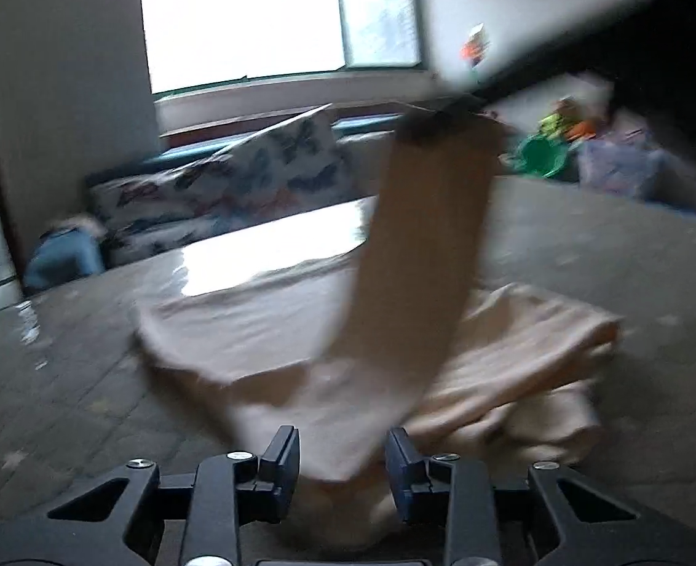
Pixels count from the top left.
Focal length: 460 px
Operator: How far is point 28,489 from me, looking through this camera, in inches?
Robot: 8.3 inches.
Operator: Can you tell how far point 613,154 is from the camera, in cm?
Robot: 185.4 centimetres.
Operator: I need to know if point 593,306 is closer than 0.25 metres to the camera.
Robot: No.
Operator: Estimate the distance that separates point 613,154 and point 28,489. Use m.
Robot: 2.318 metres.
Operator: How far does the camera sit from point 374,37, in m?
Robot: 2.950 metres.
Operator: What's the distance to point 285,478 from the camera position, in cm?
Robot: 10.3 centimetres.
